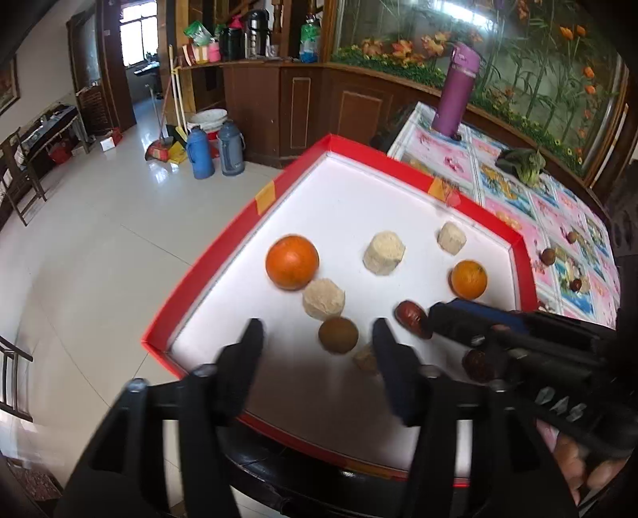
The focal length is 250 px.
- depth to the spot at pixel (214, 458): 4 centimeters.
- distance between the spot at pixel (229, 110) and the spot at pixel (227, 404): 170 centimeters.
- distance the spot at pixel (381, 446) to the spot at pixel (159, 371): 98 centimeters.
